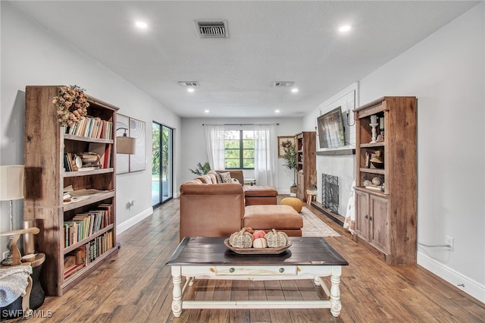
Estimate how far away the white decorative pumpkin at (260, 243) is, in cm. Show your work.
Edge pixels: (252, 243), (266, 243)
Actual size ~ 11.4 cm
Apparent size = 266 - 252 = 14 px
Focal length ~ 250 px
Distance = focal length * actual size / apparent size = 250 * 11.4 / 14 = 203.6 cm
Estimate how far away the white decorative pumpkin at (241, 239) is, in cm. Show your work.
Edge pixels: (228, 239), (254, 239)
Actual size ~ 21.3 cm
Apparent size = 254 - 228 = 26 px
Distance = focal length * actual size / apparent size = 250 * 21.3 / 26 = 204.8 cm
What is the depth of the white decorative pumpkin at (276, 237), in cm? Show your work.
Edge pixels: (264, 238), (288, 238)
Actual size ~ 19.1 cm
Apparent size = 288 - 264 = 24 px
Distance = focal length * actual size / apparent size = 250 * 19.1 / 24 = 199.0 cm
